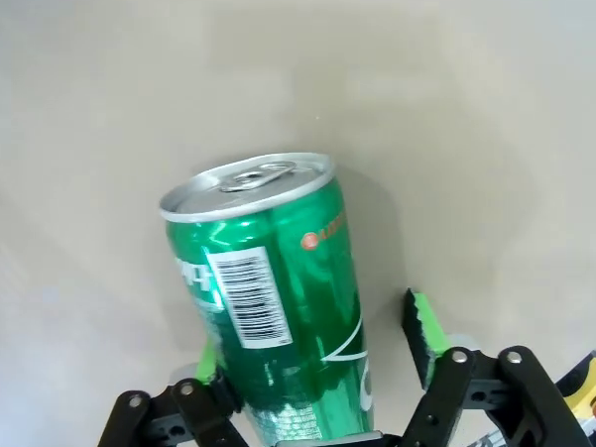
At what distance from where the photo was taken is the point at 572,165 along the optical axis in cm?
12.1

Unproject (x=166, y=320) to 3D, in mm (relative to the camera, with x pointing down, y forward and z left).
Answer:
(45, 155, 61)

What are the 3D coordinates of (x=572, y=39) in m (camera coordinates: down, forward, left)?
(-0.076, 0.101, -0.112)

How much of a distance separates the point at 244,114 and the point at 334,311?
0.072m

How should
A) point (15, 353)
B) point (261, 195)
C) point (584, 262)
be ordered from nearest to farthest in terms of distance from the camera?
point (261, 195)
point (584, 262)
point (15, 353)

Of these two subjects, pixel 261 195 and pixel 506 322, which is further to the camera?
pixel 506 322

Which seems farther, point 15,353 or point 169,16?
point 15,353

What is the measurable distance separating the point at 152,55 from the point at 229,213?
0.240 feet

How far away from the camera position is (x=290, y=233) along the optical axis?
8.7cm

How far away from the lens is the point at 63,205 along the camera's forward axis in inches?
5.28

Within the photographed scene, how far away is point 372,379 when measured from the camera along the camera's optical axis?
16.5cm

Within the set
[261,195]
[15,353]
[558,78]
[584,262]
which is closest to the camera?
[261,195]

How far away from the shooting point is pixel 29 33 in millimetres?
104

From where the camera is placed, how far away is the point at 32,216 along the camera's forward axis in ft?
0.447

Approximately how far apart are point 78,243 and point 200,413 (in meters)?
0.099

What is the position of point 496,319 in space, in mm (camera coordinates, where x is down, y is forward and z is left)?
(46, 151, -96)

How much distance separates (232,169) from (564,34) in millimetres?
142

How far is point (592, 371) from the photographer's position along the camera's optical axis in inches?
5.86

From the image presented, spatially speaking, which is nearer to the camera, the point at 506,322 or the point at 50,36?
the point at 50,36

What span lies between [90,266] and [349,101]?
13.1 cm

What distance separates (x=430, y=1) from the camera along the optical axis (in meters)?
0.102

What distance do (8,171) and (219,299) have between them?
12.8 centimetres

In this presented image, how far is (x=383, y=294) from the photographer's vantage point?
14.6cm
